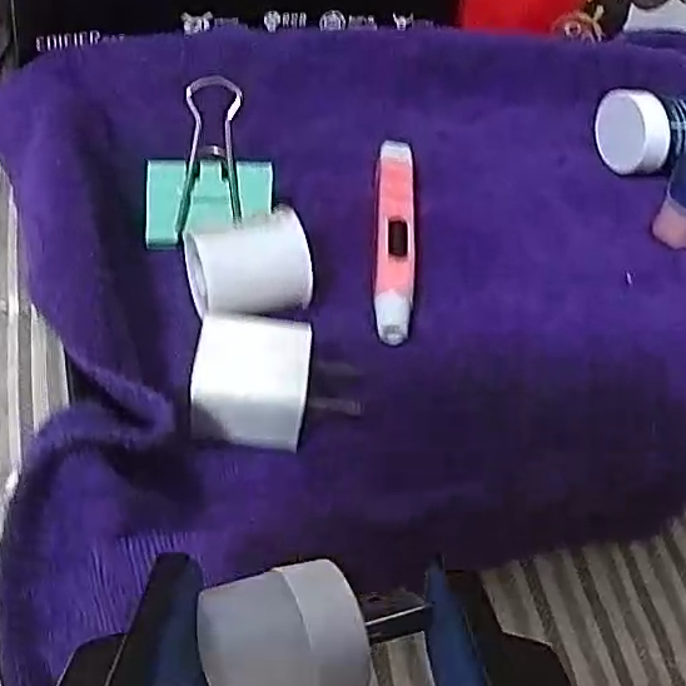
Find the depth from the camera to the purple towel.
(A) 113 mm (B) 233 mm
(B) 233 mm

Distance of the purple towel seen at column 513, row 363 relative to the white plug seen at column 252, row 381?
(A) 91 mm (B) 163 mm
(A) 91 mm

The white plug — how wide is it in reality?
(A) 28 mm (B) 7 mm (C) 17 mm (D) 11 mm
(A) 28 mm

